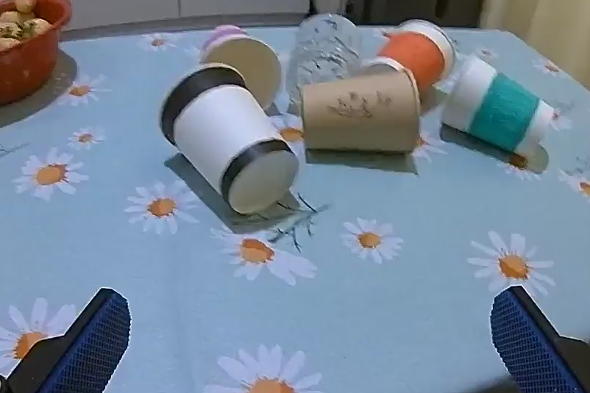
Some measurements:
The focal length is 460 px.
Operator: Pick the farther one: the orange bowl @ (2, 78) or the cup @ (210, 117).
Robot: The orange bowl
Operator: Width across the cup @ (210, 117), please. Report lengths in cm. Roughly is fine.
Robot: Approx. 6 cm
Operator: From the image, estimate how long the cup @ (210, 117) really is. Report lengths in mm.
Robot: Approx. 109 mm
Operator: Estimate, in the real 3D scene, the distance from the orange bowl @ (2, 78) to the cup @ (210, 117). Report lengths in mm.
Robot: Approx. 242 mm
